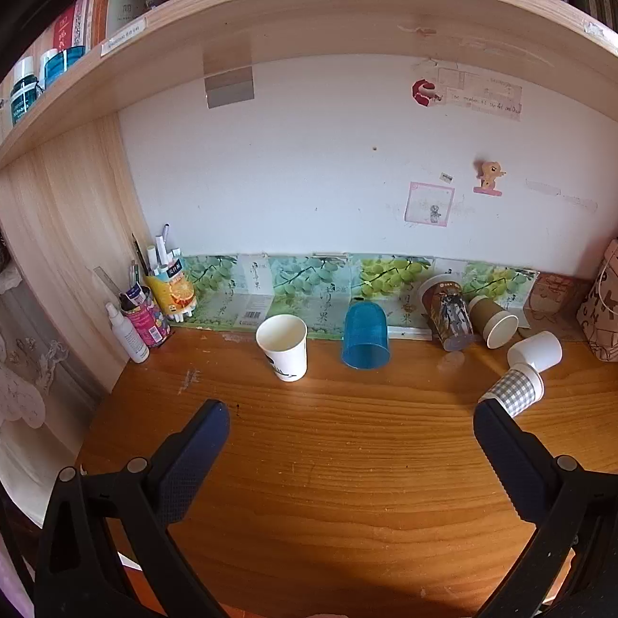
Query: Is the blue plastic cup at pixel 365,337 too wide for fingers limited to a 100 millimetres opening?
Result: no
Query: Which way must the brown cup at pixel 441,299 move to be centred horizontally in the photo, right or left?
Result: left
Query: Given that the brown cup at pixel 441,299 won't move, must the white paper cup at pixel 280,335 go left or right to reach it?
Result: right
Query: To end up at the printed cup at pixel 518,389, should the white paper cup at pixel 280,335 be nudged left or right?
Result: right
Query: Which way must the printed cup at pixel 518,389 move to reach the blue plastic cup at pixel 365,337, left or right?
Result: left
